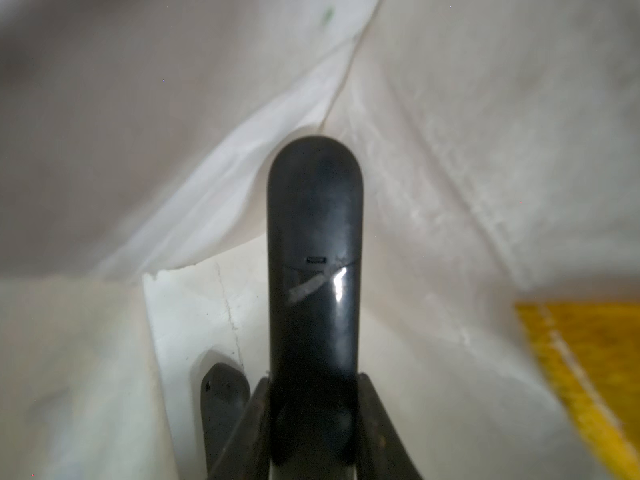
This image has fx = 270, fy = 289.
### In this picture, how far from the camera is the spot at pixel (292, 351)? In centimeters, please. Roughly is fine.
7 centimeters.

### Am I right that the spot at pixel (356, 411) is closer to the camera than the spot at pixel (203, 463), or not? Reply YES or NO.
YES.

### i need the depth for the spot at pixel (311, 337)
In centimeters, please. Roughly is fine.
7 centimeters.

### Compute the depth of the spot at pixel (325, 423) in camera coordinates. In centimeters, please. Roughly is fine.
8 centimeters.

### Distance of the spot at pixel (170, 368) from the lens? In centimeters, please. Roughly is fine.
21 centimeters.

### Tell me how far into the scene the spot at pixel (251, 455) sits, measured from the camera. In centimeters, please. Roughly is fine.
6 centimeters.

